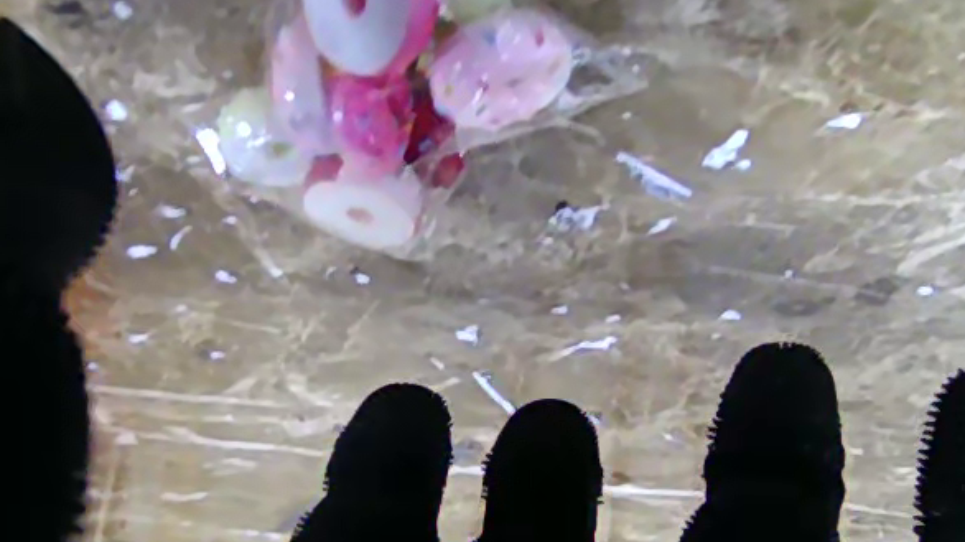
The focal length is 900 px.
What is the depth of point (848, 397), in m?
0.245
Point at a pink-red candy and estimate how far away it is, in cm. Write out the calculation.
Location: (504, 61)
Edge pixels: (433, 98), (572, 43)
Apparent span = √((572 − 433)² + (98 − 43)²) = 149 px
Actual span ≈ 2.5 cm
Distance = focal length × actual span / apparent span = 900 × 2.5 / 149 = 15.1 cm
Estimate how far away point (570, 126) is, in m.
0.161
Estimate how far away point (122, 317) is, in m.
0.248
